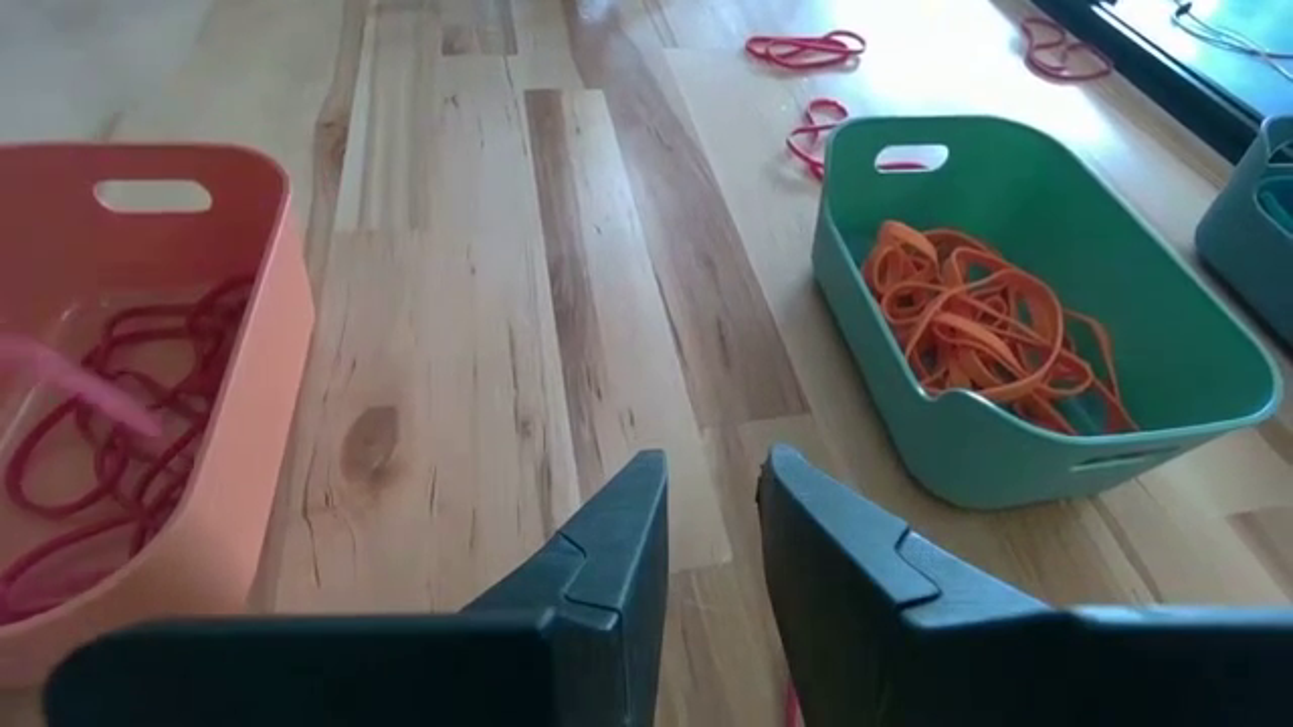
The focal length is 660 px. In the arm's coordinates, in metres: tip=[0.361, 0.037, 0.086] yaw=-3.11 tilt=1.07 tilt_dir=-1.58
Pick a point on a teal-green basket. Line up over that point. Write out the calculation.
Teal-green basket: at (1021, 326)
Spot straight below the gripper: (670, 656)
Offset right in the picture ≈ 0.126 m
Offset up in the picture ≈ 0.108 m
Picture right, in the arm's axes = (cos(yaw), sin(yaw)) = (cos(-3.11), sin(-3.11)) = (-1.000, -0.032)
Picture up, in the arm's axes = (-sin(yaw), cos(yaw)) = (0.032, -1.000)
Move = offset right · picture right + offset up · picture up = 0.126 · (-1.000, -0.032) + 0.108 · (0.032, -1.000) = (-0.123, -0.112) m
Target = tip + move = (0.361, 0.037) + (-0.123, -0.112) = (0.238, -0.075) m
Distance to move = √((-0.123)² + (-0.112)²) = 0.166 m
Already lined up (within 0.02 m)? 0.166 ≥ 0.02, so no
